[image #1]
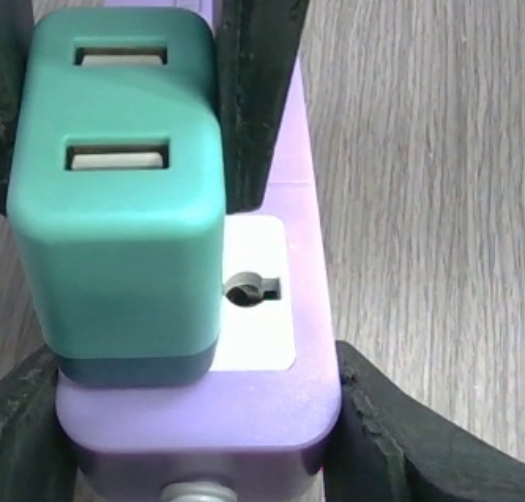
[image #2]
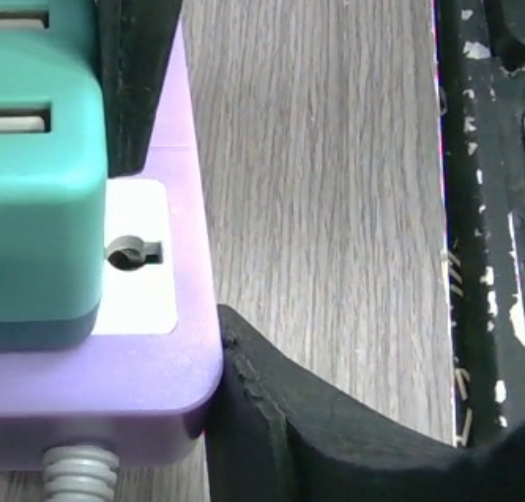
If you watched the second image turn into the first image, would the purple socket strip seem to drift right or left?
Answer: Right.
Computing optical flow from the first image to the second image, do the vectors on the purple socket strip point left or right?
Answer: Left.
